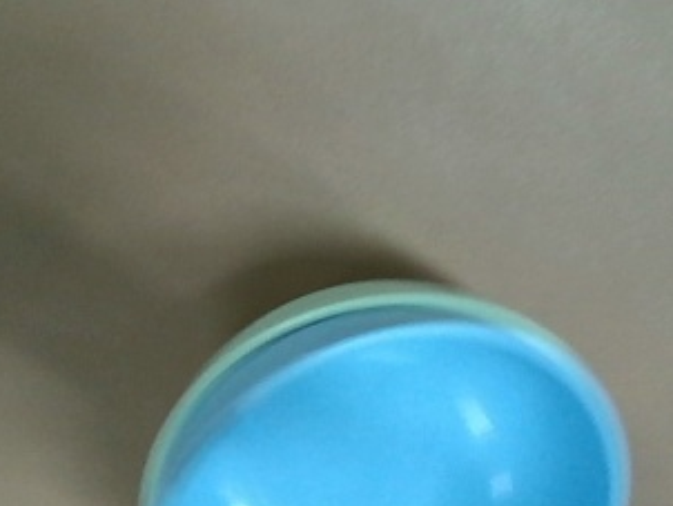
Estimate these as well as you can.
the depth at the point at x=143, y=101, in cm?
approx. 25.0 centimetres
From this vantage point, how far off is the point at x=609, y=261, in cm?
approx. 28.3 centimetres
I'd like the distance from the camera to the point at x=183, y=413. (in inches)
approx. 8.9 inches
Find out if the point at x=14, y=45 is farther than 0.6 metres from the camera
no
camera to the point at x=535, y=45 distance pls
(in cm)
approx. 25.7 centimetres
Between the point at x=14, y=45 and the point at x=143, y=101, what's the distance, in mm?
approx. 37 millimetres
